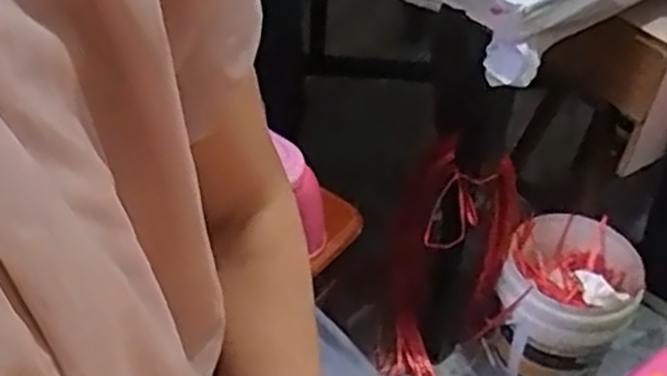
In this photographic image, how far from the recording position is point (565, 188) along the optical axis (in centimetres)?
213.1

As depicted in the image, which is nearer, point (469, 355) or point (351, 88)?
point (469, 355)

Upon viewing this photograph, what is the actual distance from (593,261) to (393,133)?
57.2 cm

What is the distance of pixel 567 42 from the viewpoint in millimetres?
1501

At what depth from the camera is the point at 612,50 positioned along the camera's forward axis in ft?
4.671

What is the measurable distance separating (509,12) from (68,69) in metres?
0.899

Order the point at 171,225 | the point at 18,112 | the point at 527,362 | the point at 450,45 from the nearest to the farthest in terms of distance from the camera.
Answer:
the point at 18,112
the point at 171,225
the point at 527,362
the point at 450,45

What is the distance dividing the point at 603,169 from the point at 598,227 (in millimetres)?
561

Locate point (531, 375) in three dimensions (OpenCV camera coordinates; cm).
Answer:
(36.9, 34.9, 149.3)

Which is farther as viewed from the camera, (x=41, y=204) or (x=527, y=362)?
(x=527, y=362)

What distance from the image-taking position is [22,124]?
218mm

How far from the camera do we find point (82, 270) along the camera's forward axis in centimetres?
23.2

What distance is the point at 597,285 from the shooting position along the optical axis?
1435 mm

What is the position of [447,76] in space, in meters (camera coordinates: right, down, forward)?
(0.267, -0.263, 1.856)

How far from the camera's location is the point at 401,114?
1883mm

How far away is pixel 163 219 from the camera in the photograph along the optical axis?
1.044 ft

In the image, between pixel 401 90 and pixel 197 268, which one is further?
pixel 401 90

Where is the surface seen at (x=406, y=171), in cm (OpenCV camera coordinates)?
(17.4, -3.9, 188.0)

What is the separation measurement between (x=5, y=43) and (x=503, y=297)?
138.2 cm

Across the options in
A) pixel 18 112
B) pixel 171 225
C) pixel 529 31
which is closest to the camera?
pixel 18 112

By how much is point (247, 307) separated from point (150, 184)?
0.137 meters

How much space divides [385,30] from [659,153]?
731 millimetres

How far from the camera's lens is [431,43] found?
1892 millimetres
